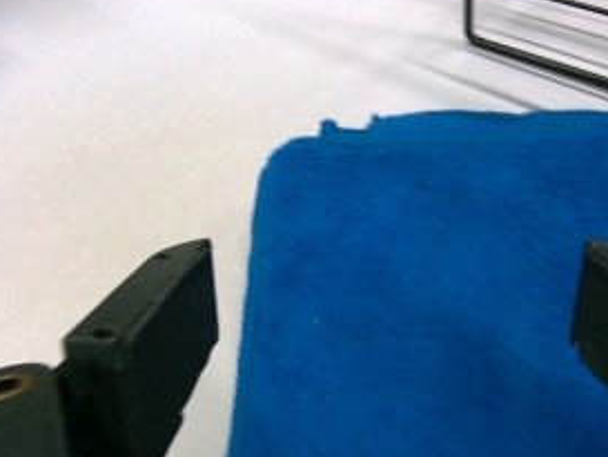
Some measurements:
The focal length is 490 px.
1. What is the distance between the point at (401, 382) and the point at (248, 101), measured point to point (cm)?
Just about 16.2 centimeters.
2. What is the distance between the point at (266, 380) and the point at (317, 215), measured point to point (cm)?
Just about 5.7 centimeters.
3. What is the distance between the point at (270, 400) and the point at (230, 355), measured point to point (cm)?
Just about 3.4 centimeters.
4. Along the viewing direction, how far away is the point at (270, 400) (cm)?
Approximately 13.6 centimeters.
